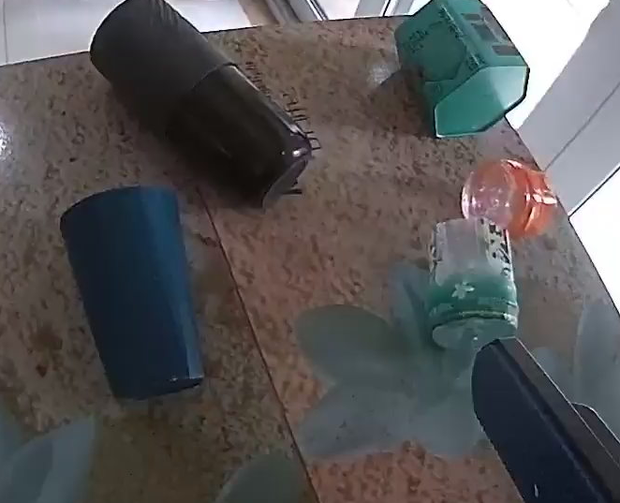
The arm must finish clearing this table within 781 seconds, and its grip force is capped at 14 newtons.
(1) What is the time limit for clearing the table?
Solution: 781 seconds
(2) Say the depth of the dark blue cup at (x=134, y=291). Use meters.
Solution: 0.302 metres
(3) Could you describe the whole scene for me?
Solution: Several containers sit on a speckled brown tabletop decorated with pale leaf or petal shapes. There is a tapered blue cup, a dark cylinder lying on its side, a teal box with angled sides, an orange see-through container and a small container with a green and white label. Part of a dark gripper comes in from the lower right.
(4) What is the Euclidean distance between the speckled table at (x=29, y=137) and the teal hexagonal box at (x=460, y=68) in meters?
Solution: 0.345 metres
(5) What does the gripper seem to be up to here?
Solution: Reaching toward a small container
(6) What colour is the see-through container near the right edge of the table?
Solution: It is orange.
